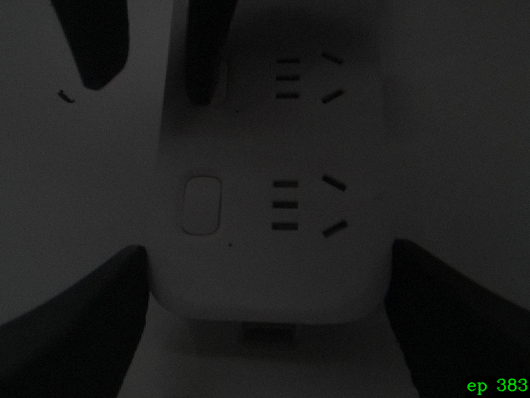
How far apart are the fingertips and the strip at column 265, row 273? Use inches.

0.5 inches.

